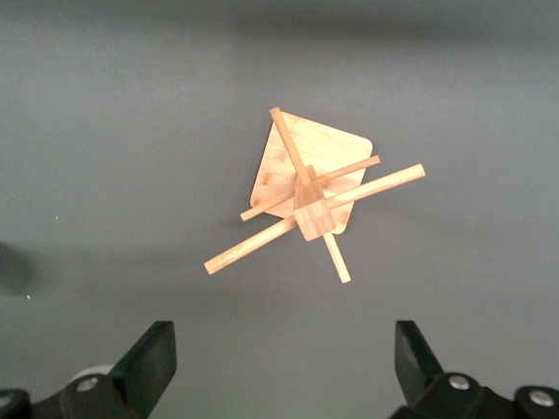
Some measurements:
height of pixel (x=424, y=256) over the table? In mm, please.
Around 0 mm

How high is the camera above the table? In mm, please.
Around 607 mm

